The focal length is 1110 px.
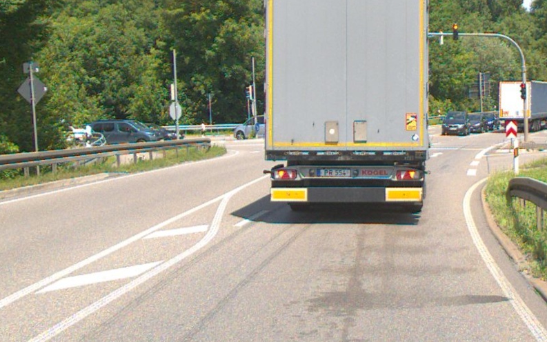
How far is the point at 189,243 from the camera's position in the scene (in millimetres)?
14675

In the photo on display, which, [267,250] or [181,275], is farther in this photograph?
[267,250]

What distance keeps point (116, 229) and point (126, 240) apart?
1.56 metres

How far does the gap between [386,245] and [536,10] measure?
750cm

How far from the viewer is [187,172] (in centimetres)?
3352

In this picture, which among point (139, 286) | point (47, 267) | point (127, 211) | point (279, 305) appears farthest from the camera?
point (127, 211)

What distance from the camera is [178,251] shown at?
1386cm

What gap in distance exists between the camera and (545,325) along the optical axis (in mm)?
8621

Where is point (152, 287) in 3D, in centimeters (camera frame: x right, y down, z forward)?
(-115, 105, 1071)

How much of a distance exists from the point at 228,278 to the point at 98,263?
6.53ft

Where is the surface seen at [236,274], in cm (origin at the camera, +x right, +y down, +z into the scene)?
(-38, 101, 1161)

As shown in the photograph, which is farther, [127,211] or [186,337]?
[127,211]

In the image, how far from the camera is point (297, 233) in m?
16.4

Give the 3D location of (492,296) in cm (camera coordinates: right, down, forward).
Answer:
(202, 111, 1022)

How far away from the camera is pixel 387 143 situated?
16.8 meters

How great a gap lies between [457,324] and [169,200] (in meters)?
14.4

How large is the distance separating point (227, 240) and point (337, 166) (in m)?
5.75

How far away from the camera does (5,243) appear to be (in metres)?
14.6

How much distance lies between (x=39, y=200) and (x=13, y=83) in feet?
39.6

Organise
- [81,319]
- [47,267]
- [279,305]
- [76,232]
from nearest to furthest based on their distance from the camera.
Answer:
[81,319]
[279,305]
[47,267]
[76,232]

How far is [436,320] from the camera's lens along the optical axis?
8.96m

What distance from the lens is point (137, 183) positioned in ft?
93.1

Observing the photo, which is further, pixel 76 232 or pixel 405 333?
pixel 76 232
